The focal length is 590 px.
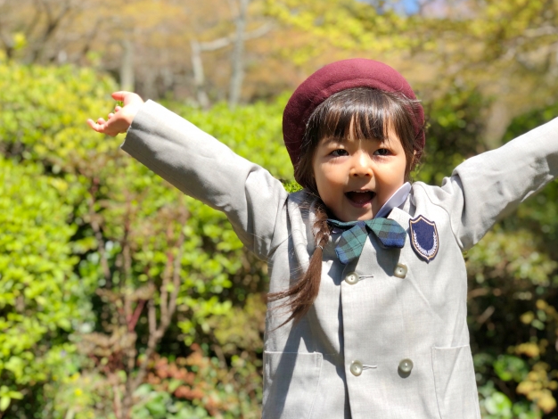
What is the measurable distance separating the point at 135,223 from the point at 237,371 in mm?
1017

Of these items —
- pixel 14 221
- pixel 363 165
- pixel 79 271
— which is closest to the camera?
pixel 363 165

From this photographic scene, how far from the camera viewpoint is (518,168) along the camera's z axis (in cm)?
153

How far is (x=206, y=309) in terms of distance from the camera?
10.9 ft

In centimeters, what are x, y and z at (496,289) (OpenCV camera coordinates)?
(141, 52, 387)

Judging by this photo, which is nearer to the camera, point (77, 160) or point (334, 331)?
point (334, 331)

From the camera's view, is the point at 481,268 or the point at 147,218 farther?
the point at 481,268

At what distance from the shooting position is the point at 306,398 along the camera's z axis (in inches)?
57.2

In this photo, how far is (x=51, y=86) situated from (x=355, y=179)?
3134mm

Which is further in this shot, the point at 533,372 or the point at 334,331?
the point at 533,372

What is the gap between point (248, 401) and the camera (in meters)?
3.31

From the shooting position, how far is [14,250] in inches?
112

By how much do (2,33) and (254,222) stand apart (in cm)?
870

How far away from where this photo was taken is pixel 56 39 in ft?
33.3

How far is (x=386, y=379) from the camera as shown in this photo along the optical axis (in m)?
1.44

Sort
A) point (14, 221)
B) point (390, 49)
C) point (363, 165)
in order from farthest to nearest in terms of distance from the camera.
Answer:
1. point (390, 49)
2. point (14, 221)
3. point (363, 165)

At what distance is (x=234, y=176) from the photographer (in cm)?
150

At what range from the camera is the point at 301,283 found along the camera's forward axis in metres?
1.42

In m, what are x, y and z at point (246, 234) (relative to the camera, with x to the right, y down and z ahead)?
(-0.09, 0.07, 1.59)

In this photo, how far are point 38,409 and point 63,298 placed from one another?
59cm

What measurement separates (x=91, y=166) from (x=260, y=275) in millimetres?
1165

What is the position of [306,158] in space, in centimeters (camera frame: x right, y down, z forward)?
(7, -14, 161)

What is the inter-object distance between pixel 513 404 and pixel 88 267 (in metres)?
2.75
